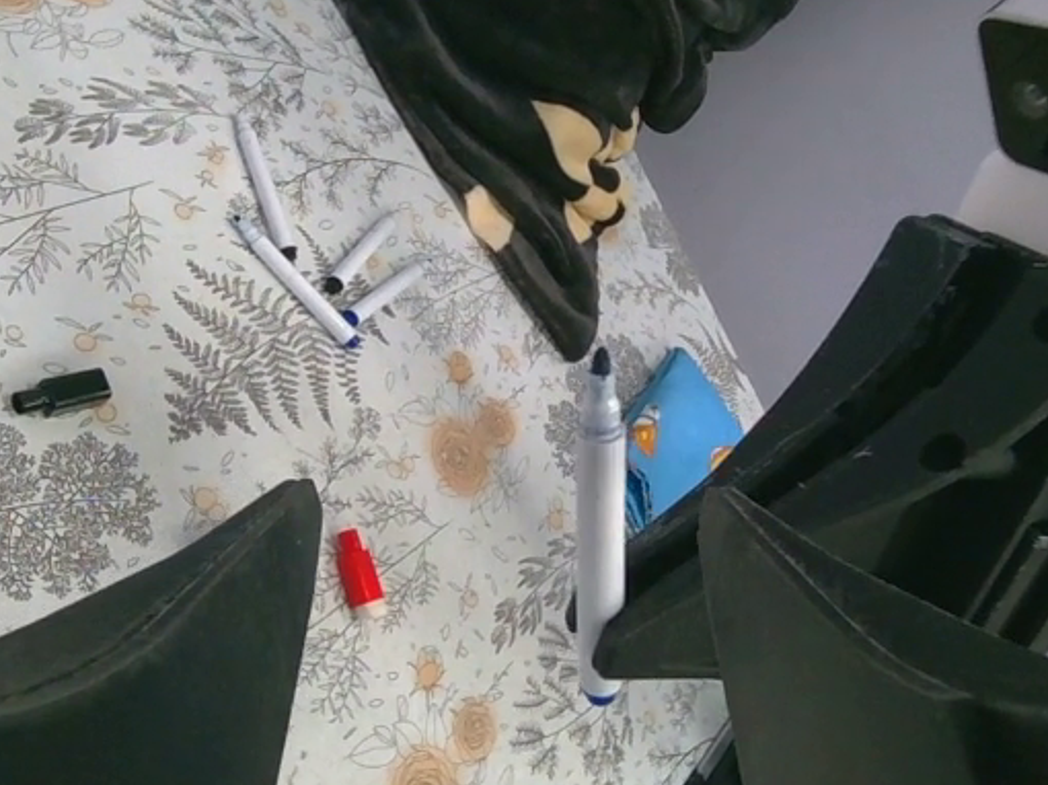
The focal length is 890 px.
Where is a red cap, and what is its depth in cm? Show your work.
Position in the image: (360, 584)
Edge pixels: (343, 530), (372, 618)
Apparent size = sqrt((372 - 343)^2 + (618 - 530)^2) = 93 px
Physical size: about 4.4 cm
Depth = focal length * physical size / apparent size = 890 * 4.4 / 93 = 42.1 cm
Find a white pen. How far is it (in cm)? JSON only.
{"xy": [276, 220], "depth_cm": 44.5}
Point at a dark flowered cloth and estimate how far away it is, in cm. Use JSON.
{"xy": [549, 1], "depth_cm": 54.8}
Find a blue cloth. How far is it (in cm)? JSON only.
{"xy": [683, 422], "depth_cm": 62.8}
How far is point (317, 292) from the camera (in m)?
0.443
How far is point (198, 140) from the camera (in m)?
0.435
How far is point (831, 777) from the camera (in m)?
0.086
